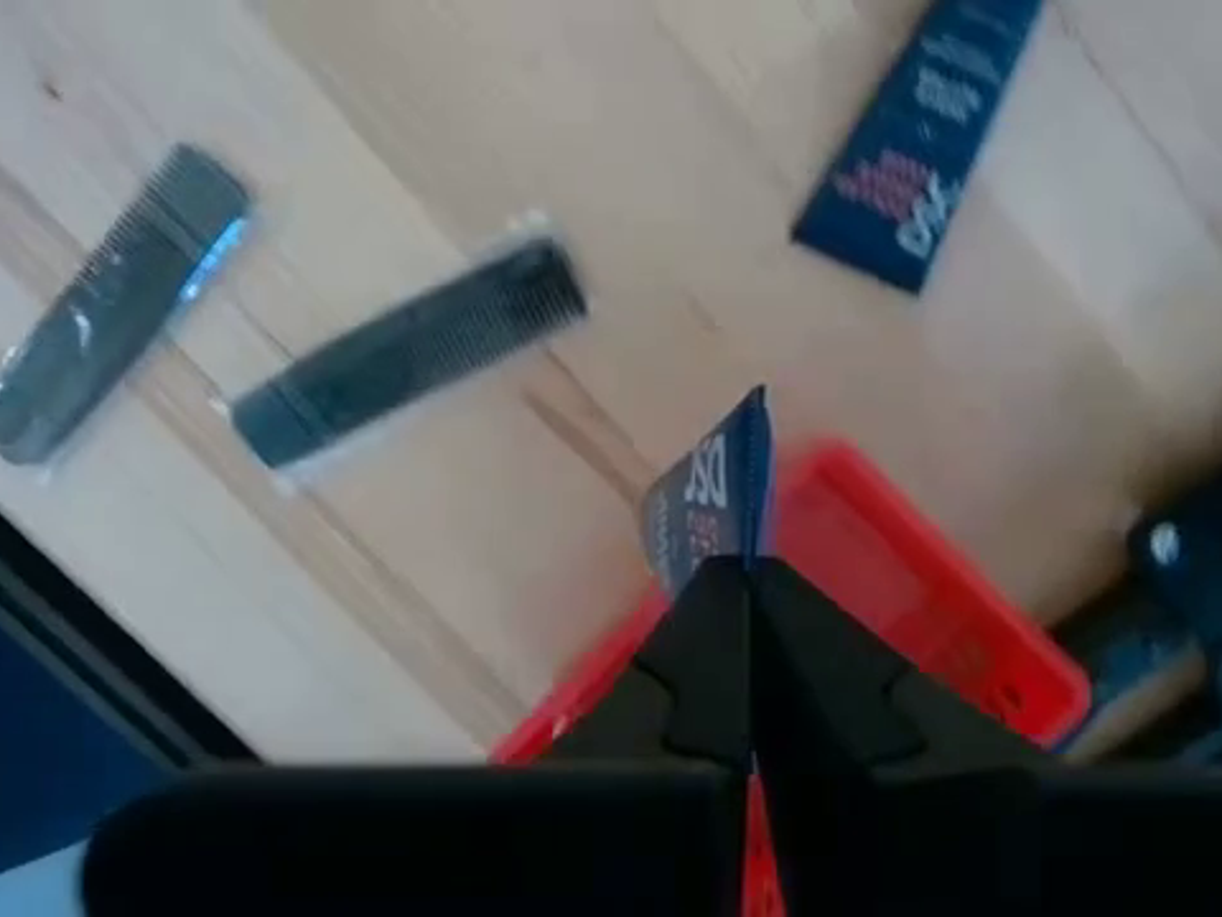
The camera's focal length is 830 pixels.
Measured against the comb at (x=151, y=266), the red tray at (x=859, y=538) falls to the right in the image.
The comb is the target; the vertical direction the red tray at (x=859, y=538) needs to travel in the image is up.
